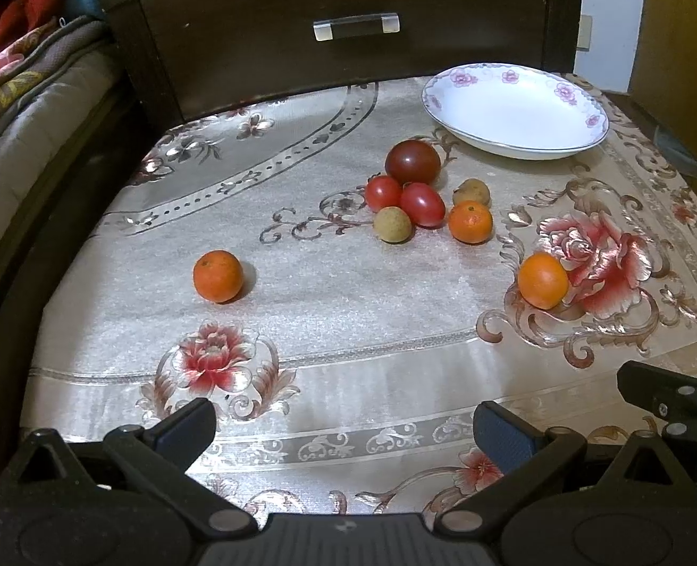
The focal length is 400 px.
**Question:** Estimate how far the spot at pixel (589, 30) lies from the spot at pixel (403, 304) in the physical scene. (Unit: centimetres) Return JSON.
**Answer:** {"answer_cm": 91.3}

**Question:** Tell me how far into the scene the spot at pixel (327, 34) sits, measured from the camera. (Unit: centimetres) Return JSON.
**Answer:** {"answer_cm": 36.0}

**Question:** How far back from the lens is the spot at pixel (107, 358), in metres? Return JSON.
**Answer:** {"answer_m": 0.240}

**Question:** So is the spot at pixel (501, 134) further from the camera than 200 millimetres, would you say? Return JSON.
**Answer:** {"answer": true}

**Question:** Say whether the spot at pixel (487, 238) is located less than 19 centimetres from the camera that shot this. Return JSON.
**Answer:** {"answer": false}

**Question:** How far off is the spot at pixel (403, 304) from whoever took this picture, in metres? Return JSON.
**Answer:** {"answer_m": 0.245}

